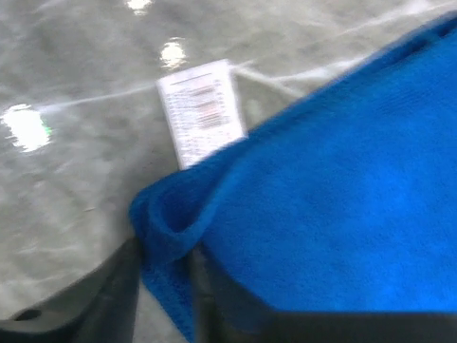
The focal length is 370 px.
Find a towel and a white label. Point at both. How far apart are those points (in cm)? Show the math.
Towel: at (338, 208), depth ≈ 14.4 cm
White label: at (198, 94), depth ≈ 13.9 cm
Difference across the image ≈ 6.9 cm
Depth difference = 14.4 - 13.9 = 0.5 cm
Total distance = sqrt(difference across the image^2 + depth difference^2) = sqrt(6.9^2 + 0.5^2) = 6.9 cm
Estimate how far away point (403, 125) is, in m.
0.139
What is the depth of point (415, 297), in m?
0.160
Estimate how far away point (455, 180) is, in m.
0.147
